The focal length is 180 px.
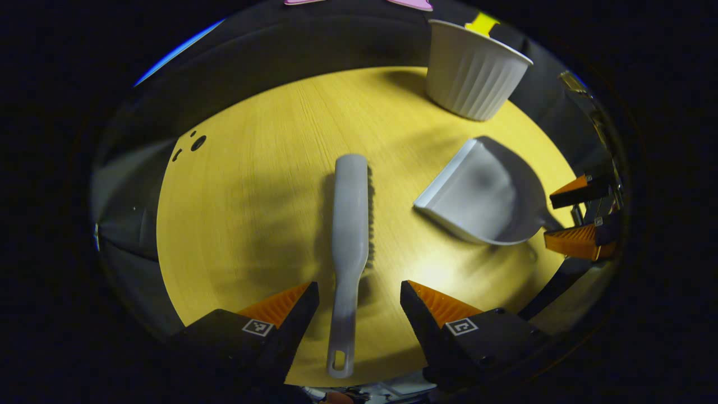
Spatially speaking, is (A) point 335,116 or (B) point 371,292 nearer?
(B) point 371,292

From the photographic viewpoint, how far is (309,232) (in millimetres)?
203

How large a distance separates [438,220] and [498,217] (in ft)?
0.368

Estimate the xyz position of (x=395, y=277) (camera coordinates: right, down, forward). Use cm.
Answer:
(4.1, 9.1, 18.0)

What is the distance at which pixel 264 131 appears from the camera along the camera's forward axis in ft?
0.893

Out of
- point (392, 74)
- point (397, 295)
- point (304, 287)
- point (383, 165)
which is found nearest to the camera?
point (304, 287)

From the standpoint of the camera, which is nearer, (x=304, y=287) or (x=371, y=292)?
(x=304, y=287)

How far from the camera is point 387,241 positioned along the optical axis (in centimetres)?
19.7

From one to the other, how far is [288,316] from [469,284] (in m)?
0.203

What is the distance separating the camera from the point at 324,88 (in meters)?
0.327

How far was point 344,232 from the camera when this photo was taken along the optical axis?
159mm

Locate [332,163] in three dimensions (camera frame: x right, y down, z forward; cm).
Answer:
(-3.5, -6.5, 23.9)

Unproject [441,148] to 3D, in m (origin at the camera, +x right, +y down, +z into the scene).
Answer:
(0.132, -0.103, 0.252)

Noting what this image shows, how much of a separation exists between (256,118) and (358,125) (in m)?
0.220

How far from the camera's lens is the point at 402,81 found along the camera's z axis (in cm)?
35.3

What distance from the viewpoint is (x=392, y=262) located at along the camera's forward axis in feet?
0.614

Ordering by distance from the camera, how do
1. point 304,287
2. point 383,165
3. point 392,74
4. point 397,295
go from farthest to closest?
point 392,74
point 383,165
point 397,295
point 304,287

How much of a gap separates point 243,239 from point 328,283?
0.419 ft

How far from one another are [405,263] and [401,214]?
0.066 m

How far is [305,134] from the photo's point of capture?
263 millimetres

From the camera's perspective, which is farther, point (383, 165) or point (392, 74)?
point (392, 74)

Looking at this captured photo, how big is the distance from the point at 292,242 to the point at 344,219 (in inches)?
3.24

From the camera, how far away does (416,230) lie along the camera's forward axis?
201mm
